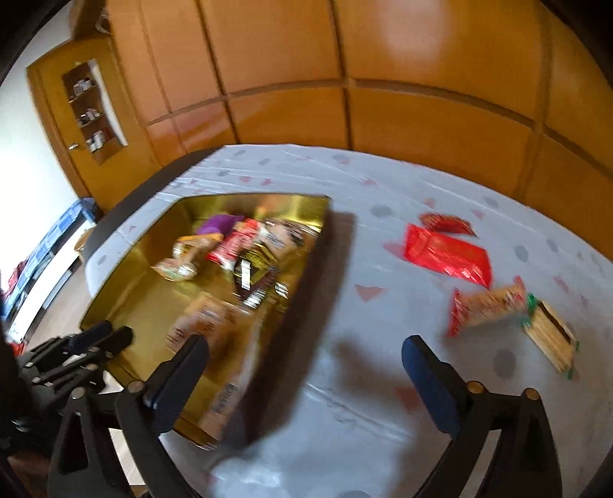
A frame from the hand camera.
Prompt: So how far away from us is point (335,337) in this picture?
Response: 8.1 inches

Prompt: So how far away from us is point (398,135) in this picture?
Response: 15.3 inches

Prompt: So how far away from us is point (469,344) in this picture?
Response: 6.8 inches

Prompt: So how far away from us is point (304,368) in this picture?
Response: 7.5 inches

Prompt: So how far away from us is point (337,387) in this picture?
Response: 6.9 inches

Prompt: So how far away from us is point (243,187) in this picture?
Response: 16.5 inches

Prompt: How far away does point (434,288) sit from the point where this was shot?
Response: 8.6 inches

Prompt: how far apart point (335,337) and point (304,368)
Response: 1.6 inches

